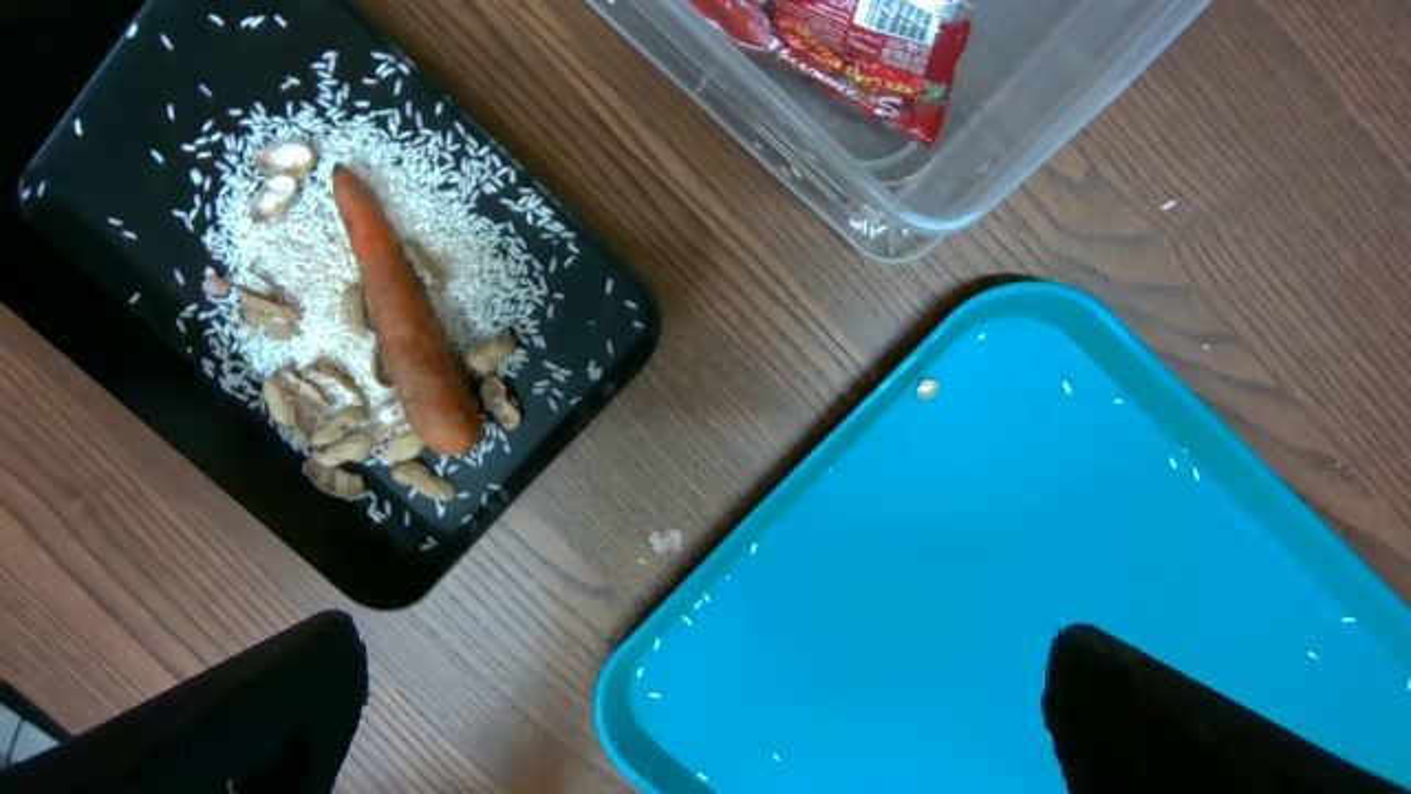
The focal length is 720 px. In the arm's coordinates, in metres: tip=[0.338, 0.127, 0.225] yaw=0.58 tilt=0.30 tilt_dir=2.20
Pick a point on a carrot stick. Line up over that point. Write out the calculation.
Carrot stick: pixel (428, 376)
Spot straight below the gripper: (715, 395)
Gap right in the picture ≈ -0.120 m
Gap up in the picture ≈ 0.010 m
Picture right, in the arm's axes = (cos(yaw), sin(yaw)) = (cos(0.58), sin(0.58)) = (0.836, 0.548)
Picture up, in the arm's axes = (-sin(yaw), cos(yaw)) = (-0.548, 0.836)
Move = gap right × picture right + gap up × picture up = -0.120 × (0.836, 0.548) + 0.010 × (-0.548, 0.836) = (-0.106, -0.057) m
Goal = tip + move = (0.338, 0.127) + (-0.106, -0.057) = (0.232, 0.070) m
Distance to move = √((-0.106)² + (-0.057)²) = 0.120 m
Already lined up (within 0.02 m)? 0.120 ≥ 0.02, so no
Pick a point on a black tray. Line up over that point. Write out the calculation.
Black tray: pixel (71, 279)
Spot straight below the gripper: (715, 395)
Gap right in the picture ≈ -0.291 m
Gap up in the picture ≈ 0.050 m
Picture right, in the arm's axes = (cos(yaw), sin(yaw)) = (cos(0.58), sin(0.58)) = (0.836, 0.548)
Picture up, in the arm's axes = (-sin(yaw), cos(yaw)) = (-0.548, 0.836)
Move = gap right × picture right + gap up × picture up = -0.291 × (0.836, 0.548) + 0.050 × (-0.548, 0.836) = (-0.271, -0.118) m
Goal = tip + move = (0.338, 0.127) + (-0.271, -0.118) = (0.067, 0.009) m
Distance to move = √((-0.271)² + (-0.118)²) = 0.296 m
Already lined up (within 0.02 m)? 0.296 ≥ 0.02, so no
